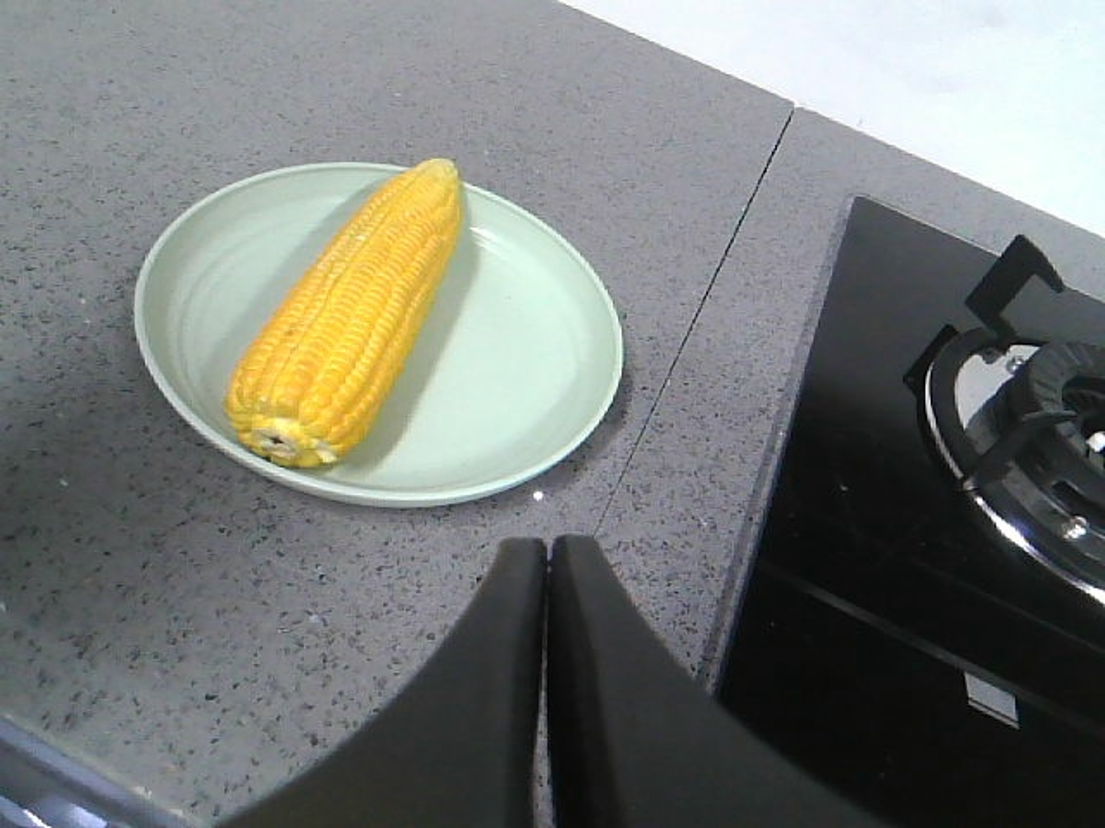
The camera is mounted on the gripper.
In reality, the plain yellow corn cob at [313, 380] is 0.05 m wide.
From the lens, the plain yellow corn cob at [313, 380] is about 0.30 m away.
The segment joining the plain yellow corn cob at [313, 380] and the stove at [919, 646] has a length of 0.24 m.
